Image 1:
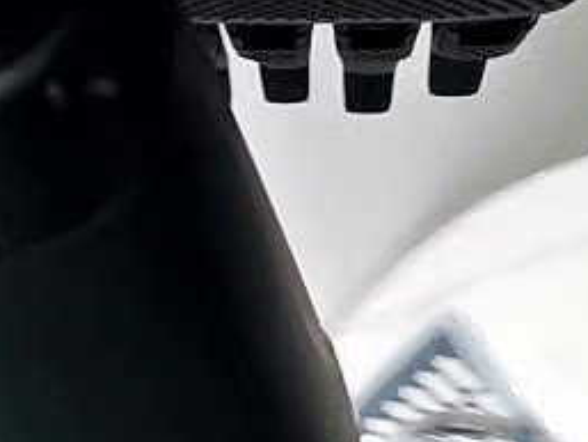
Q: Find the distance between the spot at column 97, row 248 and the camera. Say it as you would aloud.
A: Forty-eight millimetres
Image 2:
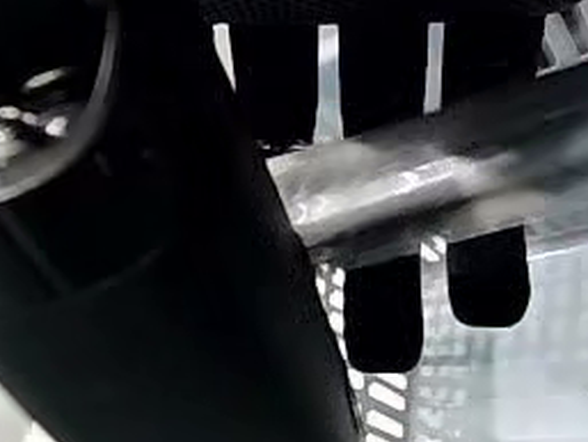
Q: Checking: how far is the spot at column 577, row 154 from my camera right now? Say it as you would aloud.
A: Eighty-nine millimetres
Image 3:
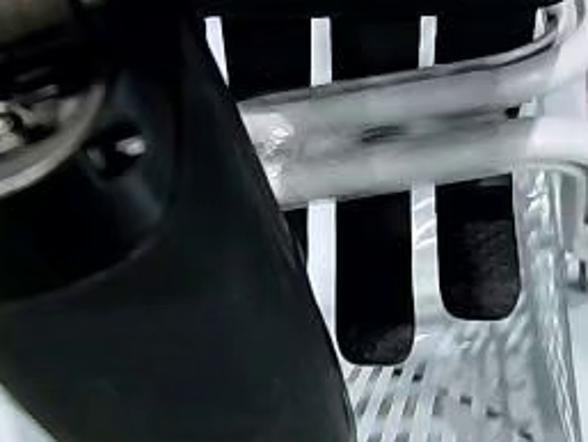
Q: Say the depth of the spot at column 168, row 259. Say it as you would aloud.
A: Fifty-four millimetres
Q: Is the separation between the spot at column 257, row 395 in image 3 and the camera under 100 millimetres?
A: Yes
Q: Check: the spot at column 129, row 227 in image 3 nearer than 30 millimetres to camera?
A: No
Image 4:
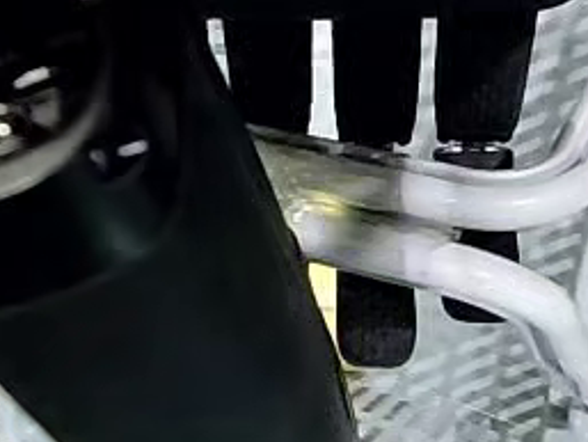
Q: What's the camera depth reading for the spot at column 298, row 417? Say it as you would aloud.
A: Seventy-three millimetres
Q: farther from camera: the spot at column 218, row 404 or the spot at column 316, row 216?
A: The spot at column 316, row 216
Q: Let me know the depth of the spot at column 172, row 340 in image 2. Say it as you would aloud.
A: Fifty-five millimetres
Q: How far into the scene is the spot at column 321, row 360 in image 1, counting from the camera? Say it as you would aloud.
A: Sixty-six millimetres
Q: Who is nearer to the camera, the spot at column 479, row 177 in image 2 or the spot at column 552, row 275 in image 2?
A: The spot at column 479, row 177 in image 2
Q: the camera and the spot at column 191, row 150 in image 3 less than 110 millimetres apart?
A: Yes
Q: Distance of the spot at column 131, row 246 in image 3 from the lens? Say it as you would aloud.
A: Fifty-two millimetres
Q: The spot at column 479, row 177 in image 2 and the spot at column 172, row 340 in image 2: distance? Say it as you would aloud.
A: Fifty-four millimetres
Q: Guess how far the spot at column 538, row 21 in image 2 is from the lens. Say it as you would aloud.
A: Ninety-five millimetres
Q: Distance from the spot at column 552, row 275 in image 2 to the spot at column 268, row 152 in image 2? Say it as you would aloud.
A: Three hundred thirteen millimetres
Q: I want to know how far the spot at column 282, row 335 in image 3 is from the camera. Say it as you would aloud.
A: Sixty-seven millimetres
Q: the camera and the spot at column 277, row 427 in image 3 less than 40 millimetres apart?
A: No
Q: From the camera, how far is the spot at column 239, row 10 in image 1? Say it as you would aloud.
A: Eighty-one millimetres
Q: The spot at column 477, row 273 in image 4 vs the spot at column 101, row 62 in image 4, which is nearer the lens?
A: The spot at column 101, row 62 in image 4
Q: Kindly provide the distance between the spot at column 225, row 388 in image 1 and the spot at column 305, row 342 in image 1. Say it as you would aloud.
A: Ten millimetres
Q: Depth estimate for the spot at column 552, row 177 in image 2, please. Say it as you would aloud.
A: Ninety millimetres
